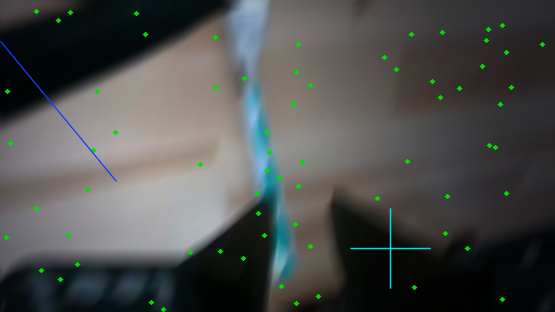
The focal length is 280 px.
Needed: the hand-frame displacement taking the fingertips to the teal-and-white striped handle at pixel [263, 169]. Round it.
2 centimetres left, 0 centimetres up and 4 centimetres forward

